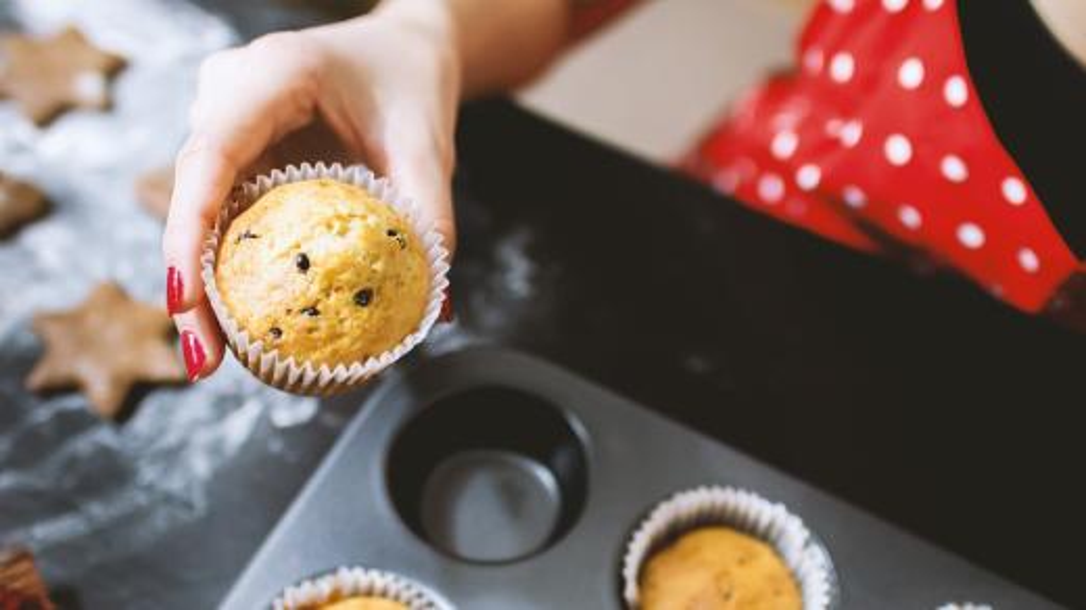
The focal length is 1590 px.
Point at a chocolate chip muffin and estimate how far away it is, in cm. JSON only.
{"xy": [322, 272], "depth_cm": 48.3}
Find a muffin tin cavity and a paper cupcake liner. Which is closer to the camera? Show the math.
Muffin tin cavity: at (489, 475), depth: about 57.4 cm
Paper cupcake liner: at (301, 368), depth: about 48.7 cm
Comparison: 48.7 < 57.4
Answer: paper cupcake liner
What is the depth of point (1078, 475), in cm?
57.1
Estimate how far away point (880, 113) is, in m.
0.615
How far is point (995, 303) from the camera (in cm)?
59.6
